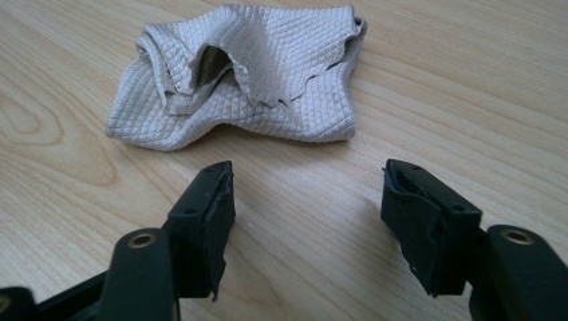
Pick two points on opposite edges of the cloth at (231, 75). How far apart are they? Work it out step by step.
Real span ≈ 9.9 cm
Edge pixels: (119, 81), (351, 69)
Span in the image = √((351 − 119)² + (81 − 69)²) = 232 px
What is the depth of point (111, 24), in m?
0.170
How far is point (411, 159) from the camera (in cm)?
11.9
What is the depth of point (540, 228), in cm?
10.4
